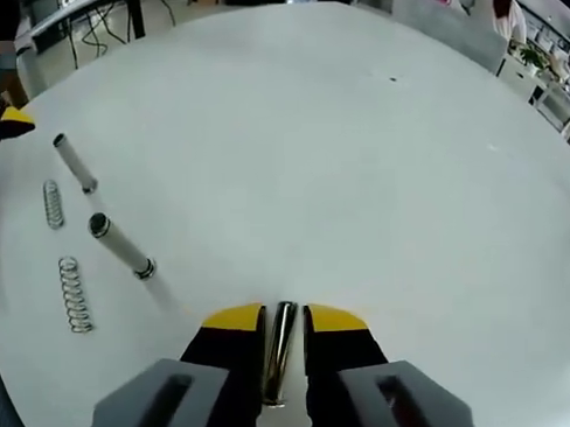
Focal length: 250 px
lens-to-spot at (236, 64) distance:
295 millimeters
the spot at (251, 86) z distance from camera:
260 millimeters
deeper of the spot at (265, 14) and the spot at (449, 236):
the spot at (265, 14)
